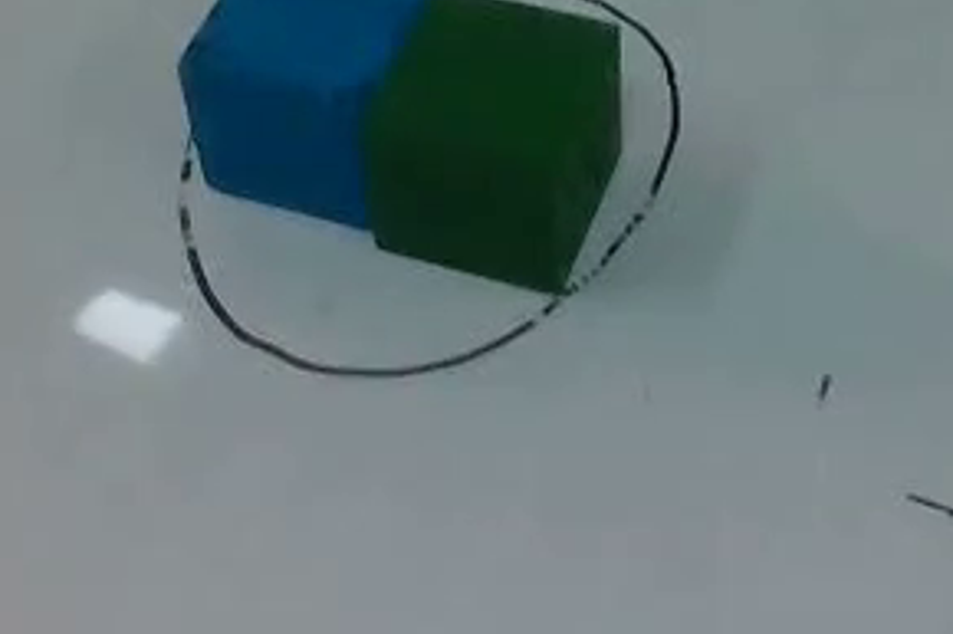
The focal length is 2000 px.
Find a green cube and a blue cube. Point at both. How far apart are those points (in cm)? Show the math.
Green cube: pixel (494, 116), depth ≈ 45.8 cm
Blue cube: pixel (303, 31), depth ≈ 47.8 cm
Offset in the image plane ≈ 5.0 cm
Depth offset = 47.8 - 45.8 = 2.0 cm
Total distance = √(offset in the image plane² + depth offset²) = √(5.0² + 2.0²) = 5.4 cm
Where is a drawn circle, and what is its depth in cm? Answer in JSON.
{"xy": [188, 179], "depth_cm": 51.4}
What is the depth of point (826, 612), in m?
0.42
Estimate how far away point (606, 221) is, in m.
0.50
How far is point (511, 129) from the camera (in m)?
0.46
